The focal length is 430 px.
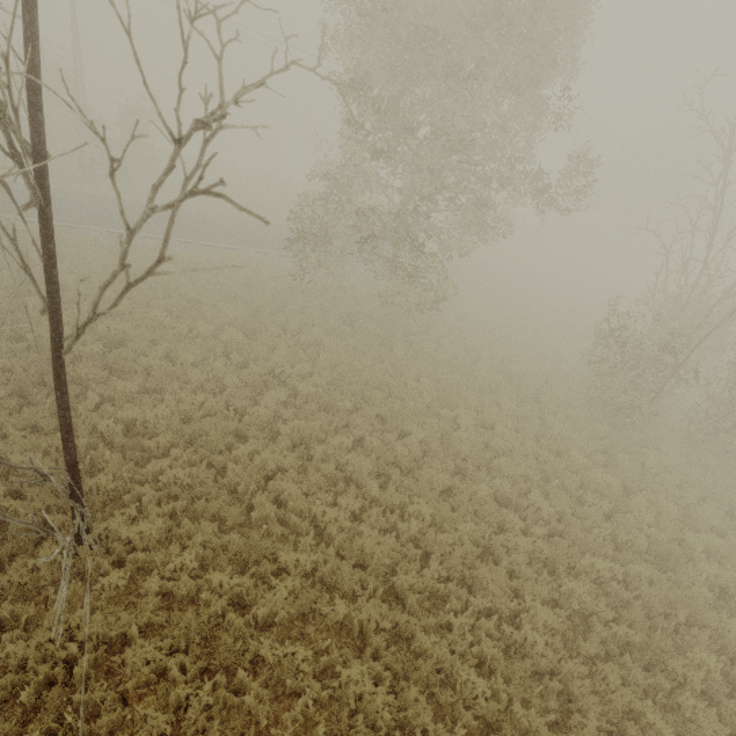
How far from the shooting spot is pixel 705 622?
854cm

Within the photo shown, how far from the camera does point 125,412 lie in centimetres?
977

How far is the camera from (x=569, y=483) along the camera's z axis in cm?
1171

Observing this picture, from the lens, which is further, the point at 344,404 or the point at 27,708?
the point at 344,404

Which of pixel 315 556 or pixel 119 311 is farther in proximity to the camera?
pixel 119 311

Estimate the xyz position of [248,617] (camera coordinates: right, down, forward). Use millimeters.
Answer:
(-1850, 3869, 6670)

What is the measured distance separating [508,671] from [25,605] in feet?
24.2

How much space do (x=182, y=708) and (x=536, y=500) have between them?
865 centimetres

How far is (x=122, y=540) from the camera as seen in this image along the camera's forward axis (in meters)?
7.38

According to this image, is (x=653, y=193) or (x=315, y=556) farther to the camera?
(x=653, y=193)

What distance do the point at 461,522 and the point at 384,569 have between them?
2306mm

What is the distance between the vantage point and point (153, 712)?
201 inches

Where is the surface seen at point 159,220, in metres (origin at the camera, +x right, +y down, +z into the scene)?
(-11.31, -7.98, 23.46)

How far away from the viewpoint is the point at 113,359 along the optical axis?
11.5 meters

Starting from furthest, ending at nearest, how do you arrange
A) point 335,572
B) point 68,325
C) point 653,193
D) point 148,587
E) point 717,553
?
point 653,193 → point 68,325 → point 717,553 → point 335,572 → point 148,587

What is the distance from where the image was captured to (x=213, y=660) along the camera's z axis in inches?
234

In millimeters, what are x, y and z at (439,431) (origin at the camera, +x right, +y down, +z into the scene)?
(2069, 1851, 12525)

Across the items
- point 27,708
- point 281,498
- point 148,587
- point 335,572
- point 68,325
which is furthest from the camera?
point 68,325

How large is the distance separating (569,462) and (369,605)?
7.96m

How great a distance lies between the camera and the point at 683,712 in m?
6.97

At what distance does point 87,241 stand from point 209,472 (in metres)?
15.2

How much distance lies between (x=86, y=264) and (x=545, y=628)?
18.6 m

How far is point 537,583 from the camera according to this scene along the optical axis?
8811 mm
